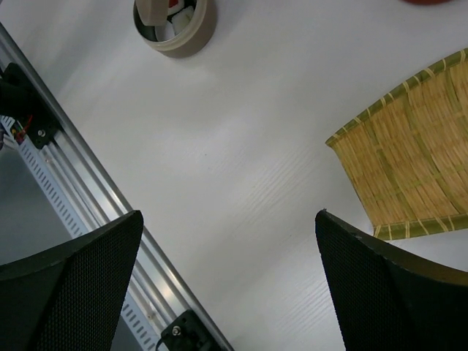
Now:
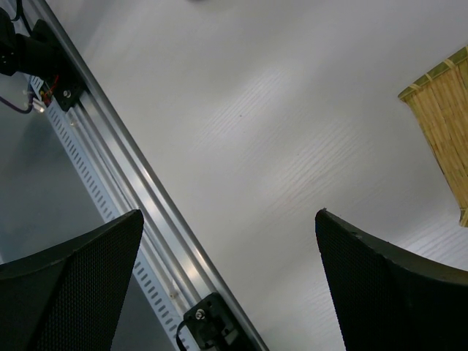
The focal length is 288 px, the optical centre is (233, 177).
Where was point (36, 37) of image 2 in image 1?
[8, 79]
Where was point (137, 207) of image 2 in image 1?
hidden
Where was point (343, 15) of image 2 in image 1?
[283, 77]
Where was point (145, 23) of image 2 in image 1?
[118, 72]
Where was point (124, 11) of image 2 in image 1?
[98, 60]
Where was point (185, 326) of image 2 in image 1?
[163, 343]
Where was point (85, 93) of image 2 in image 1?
[59, 132]
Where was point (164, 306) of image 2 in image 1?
[142, 327]
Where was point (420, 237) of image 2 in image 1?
hidden
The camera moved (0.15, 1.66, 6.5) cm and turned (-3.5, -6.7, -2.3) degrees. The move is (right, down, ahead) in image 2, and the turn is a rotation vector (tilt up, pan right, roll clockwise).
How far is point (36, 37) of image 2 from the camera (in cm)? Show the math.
Match in image 1: (8, 79)
Lens distortion: small
Corrected for the turn = (8, 79) rotated by (3.5, 6.7, 2.3) degrees = (58, 60)
Disparity in y = 60 − 37 = 23 px
Pixels from centre = 60 − 177 = -117 px
Depth = (focal length × move down − pixels from centre × move ahead) ÷ disparity = (288 × 1.66 − (-117) × 6.5) ÷ 23 = (478.08 − (-760.5)) ÷ 23 = 1238.58 ÷ 23 = 53.9 cm
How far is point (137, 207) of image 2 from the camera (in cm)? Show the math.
Match in image 1: hidden, so can't triangulate
Estimated depth ≈ 44.4 cm
